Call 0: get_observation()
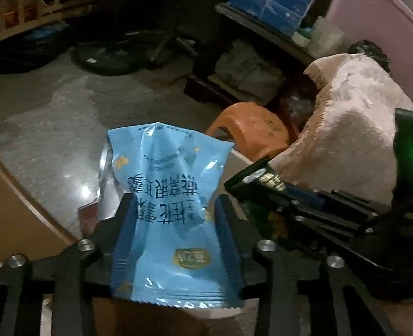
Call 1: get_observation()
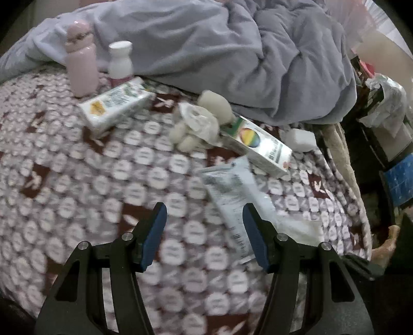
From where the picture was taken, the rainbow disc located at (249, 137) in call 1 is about 221 millimetres away.
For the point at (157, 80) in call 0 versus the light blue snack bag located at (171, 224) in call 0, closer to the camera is the light blue snack bag located at (171, 224) in call 0.
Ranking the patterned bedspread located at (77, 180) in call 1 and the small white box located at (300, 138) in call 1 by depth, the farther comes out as the small white box.
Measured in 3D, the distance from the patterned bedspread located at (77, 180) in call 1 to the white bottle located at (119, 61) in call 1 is 203 millimetres.
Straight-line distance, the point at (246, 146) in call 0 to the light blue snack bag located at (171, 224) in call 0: 621 millimetres.
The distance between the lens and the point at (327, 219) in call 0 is 144 millimetres.
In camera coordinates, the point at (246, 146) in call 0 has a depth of 717 millimetres.
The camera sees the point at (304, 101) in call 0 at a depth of 920 millimetres.
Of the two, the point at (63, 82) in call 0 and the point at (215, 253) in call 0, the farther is the point at (63, 82) in call 0.
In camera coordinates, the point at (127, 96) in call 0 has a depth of 904 millimetres.
